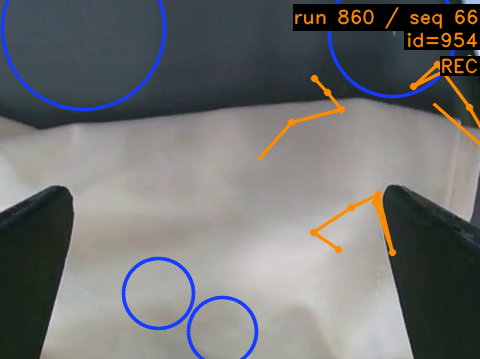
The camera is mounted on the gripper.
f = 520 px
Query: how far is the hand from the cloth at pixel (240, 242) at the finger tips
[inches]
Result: About 2.6 inches.
